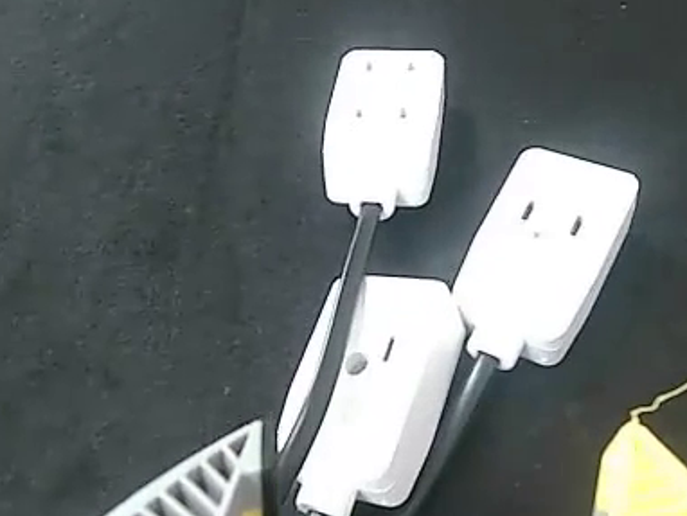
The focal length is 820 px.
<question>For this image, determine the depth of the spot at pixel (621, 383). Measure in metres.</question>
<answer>0.188 m</answer>
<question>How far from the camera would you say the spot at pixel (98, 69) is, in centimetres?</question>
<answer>26.6 cm</answer>
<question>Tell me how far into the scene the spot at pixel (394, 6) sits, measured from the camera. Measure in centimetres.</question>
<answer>26.8 cm</answer>
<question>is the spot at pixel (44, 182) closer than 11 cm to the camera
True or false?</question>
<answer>False</answer>
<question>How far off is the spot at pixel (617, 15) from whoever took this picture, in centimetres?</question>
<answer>25.4 cm</answer>
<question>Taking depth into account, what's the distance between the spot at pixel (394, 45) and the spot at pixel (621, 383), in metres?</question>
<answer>0.126 m</answer>
